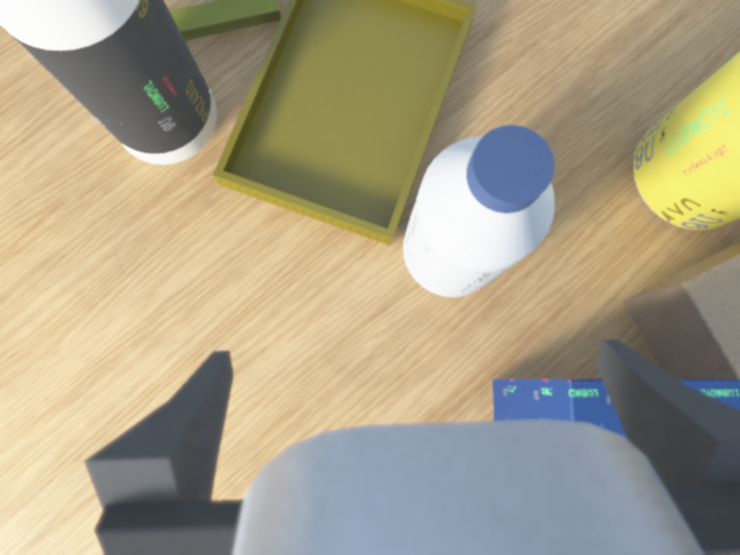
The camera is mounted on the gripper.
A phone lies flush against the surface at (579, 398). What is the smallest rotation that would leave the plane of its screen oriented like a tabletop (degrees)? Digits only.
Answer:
0
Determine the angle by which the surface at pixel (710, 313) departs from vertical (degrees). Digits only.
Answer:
89
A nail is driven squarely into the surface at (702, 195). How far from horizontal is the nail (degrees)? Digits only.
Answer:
0
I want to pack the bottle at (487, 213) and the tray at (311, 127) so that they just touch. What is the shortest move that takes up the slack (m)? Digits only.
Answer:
0.006
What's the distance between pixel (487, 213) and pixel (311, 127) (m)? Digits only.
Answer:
0.163
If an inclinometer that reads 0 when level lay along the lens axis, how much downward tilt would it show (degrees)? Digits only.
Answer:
80
